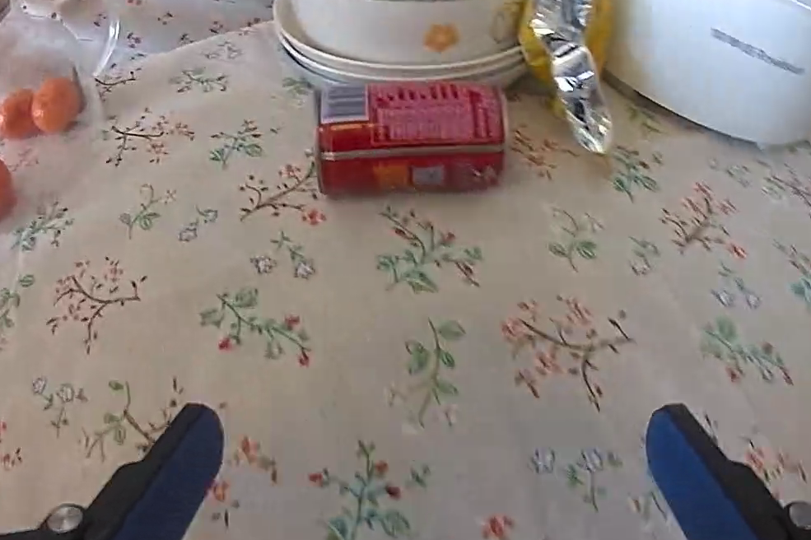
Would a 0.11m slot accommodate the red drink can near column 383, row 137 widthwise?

Yes.

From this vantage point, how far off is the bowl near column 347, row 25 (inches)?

9.1

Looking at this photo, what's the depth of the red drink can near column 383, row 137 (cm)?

20.8

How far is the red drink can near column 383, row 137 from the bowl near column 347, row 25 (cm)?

7.2

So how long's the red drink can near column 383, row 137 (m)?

0.081

